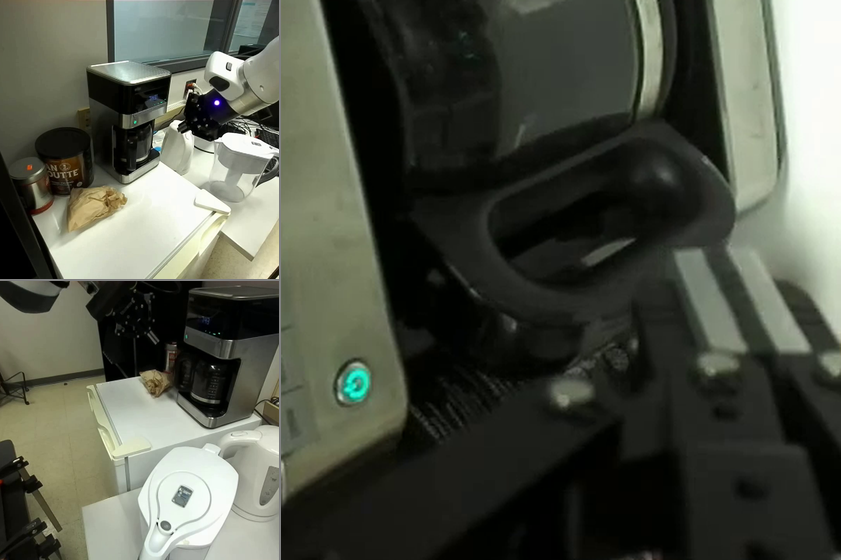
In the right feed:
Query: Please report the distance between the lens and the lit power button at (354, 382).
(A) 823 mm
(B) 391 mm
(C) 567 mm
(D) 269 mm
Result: (D)
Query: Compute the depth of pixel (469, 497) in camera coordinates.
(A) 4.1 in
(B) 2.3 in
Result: (A)
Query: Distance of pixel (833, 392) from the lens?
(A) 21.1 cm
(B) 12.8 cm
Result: (B)
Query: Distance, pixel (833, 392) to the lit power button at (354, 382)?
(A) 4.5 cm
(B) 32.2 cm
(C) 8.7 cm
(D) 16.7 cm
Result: (D)
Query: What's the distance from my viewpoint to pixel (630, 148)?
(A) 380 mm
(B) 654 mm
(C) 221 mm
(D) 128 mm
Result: (A)
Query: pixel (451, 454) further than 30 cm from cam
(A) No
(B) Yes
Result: (A)
